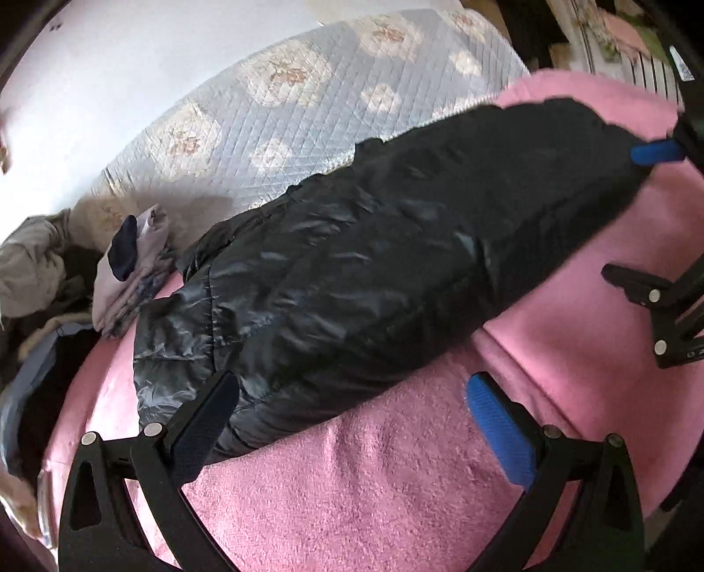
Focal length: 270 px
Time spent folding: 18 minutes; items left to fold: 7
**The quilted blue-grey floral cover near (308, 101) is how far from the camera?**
0.509 m.

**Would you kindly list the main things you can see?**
Black puffy garment, pink blanket, floral quilted cover, piled clothes, gripper fingers

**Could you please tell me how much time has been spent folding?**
18 minutes

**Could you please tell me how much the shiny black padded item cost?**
Sorry, I can't tell its price from a photo.

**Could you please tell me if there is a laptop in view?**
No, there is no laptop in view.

